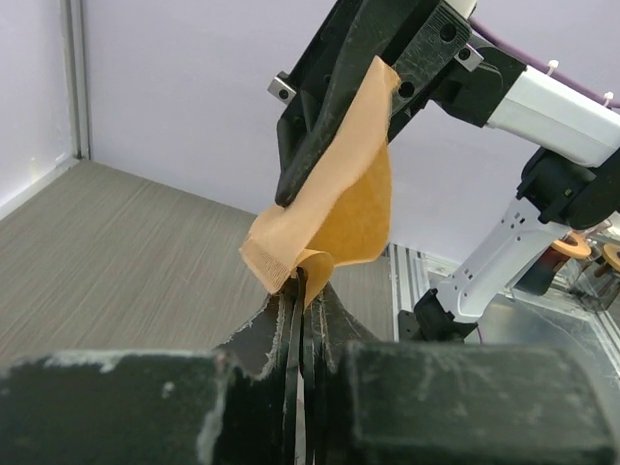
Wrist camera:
camera-to-point at (533, 257) distance (cm)	50
the point at (186, 298) camera distance (cm)	64
the point at (609, 32) depth from viewpoint (cm)	62
direct distance the point at (468, 301)–the point at (186, 298) (cm)	44
distant one of the point at (402, 31), the point at (577, 61)	point at (577, 61)
